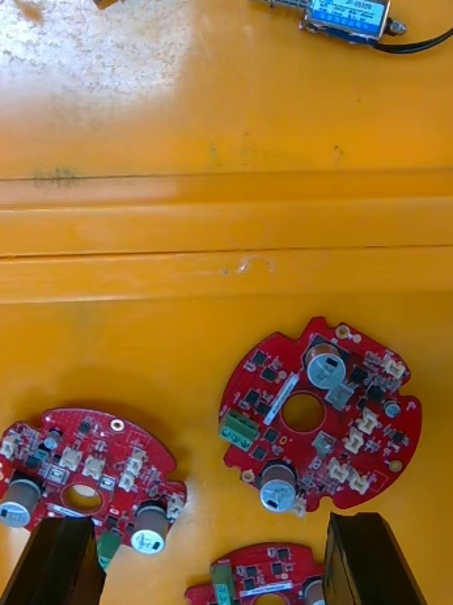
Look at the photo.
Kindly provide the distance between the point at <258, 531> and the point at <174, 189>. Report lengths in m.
~0.18 metres
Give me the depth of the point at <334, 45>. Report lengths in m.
~0.20 metres
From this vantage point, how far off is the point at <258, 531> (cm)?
~27 centimetres
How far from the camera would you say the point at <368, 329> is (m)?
~0.24 metres
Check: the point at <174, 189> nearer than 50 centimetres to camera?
yes
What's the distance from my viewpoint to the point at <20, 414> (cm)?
~24 centimetres
